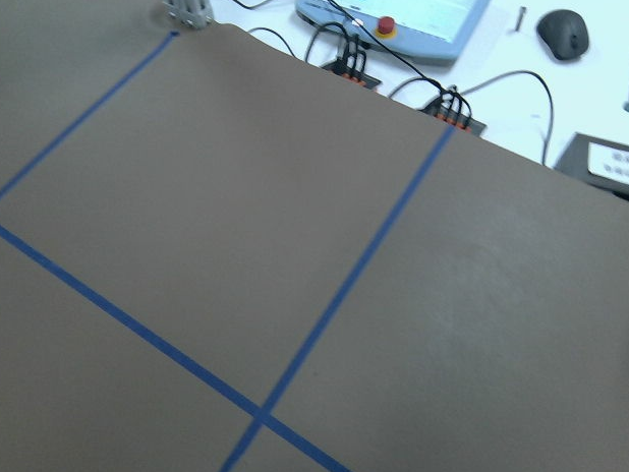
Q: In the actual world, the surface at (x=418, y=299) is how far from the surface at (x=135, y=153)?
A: 372 mm.
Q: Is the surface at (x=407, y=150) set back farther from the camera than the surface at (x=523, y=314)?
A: Yes.
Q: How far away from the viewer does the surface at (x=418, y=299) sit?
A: 471 mm.
